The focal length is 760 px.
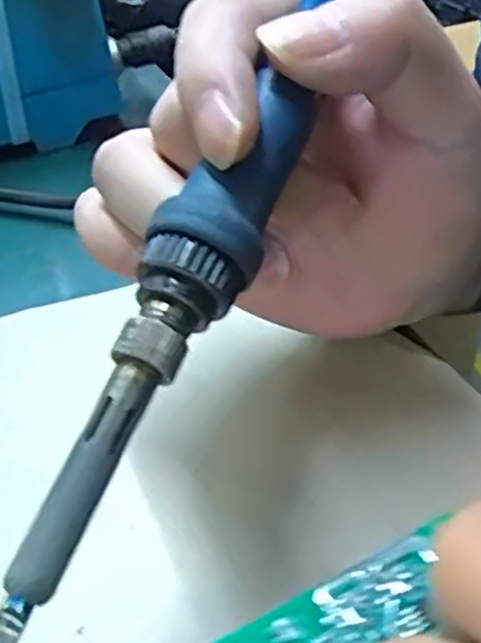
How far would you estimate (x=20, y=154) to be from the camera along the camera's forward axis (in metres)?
0.35

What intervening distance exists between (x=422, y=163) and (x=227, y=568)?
10.8 cm

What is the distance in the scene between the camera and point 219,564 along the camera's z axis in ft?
0.62

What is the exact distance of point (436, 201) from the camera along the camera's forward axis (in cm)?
18.7

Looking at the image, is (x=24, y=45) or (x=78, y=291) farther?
(x=24, y=45)

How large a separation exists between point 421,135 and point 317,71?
0.113 feet

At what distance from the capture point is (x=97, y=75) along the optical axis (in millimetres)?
344

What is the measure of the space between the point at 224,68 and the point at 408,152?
55mm

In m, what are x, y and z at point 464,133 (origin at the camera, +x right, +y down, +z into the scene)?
(0.052, -0.043, 0.174)

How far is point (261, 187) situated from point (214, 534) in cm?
9.1

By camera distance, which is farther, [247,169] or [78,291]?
[78,291]

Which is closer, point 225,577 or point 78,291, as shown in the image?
point 225,577

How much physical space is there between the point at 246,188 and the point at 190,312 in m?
0.03

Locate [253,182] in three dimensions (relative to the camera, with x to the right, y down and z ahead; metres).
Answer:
(0.003, -0.027, 0.147)

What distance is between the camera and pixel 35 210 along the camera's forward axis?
307mm

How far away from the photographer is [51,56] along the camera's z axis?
1.072ft

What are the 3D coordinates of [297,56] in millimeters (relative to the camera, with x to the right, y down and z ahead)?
(11, -53, 151)

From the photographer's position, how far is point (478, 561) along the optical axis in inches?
4.12

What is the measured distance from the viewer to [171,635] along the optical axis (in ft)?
0.58

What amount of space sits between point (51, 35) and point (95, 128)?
0.05 m

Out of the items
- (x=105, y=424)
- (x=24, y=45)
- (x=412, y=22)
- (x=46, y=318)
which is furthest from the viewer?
(x=24, y=45)

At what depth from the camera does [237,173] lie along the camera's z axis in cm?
14.5

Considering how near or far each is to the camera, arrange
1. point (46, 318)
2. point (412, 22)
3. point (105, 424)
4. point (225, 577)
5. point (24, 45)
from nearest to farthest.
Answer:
point (105, 424)
point (412, 22)
point (225, 577)
point (46, 318)
point (24, 45)
